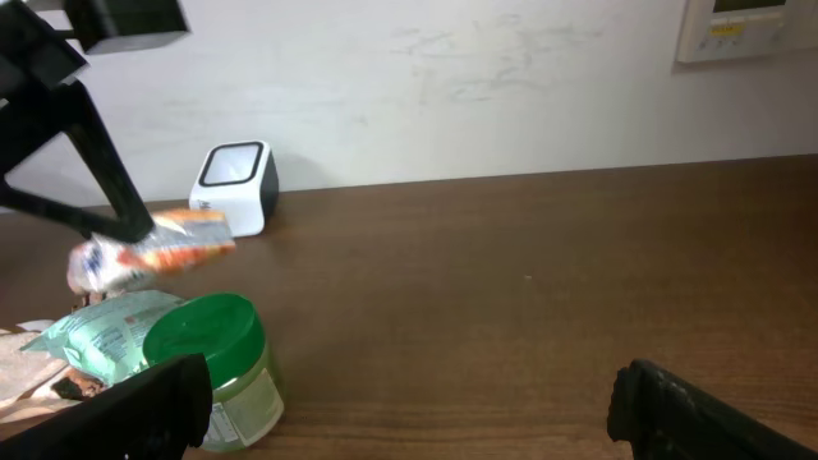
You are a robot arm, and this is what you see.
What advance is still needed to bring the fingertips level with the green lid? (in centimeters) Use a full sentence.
To be level with the green lid, the gripper must still advance 13.2 cm.
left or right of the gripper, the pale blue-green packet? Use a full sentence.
Aligning the TCP with the pale blue-green packet requires a shift to the left.
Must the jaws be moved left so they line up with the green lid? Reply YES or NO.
YES
